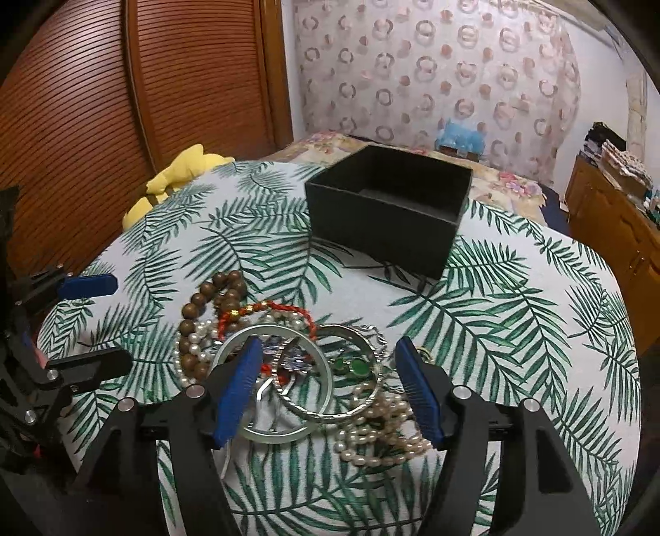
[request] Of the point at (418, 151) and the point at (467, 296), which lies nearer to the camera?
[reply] The point at (467, 296)
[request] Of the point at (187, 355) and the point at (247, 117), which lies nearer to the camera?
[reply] The point at (187, 355)
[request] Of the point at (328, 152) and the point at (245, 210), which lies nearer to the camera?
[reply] The point at (245, 210)
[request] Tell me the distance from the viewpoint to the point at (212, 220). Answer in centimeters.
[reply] 28.3 cm
